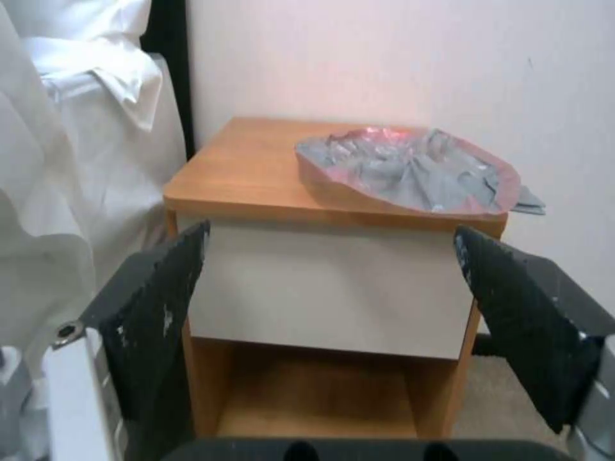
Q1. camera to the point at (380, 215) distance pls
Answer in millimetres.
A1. approximately 330 millimetres

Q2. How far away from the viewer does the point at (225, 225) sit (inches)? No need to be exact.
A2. approximately 14 inches

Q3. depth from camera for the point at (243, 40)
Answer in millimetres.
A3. approximately 601 millimetres

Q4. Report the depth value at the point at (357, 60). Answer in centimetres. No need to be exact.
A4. approximately 60 centimetres

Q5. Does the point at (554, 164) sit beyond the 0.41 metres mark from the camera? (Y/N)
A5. Y

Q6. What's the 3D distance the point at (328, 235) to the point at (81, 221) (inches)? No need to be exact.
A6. approximately 9 inches

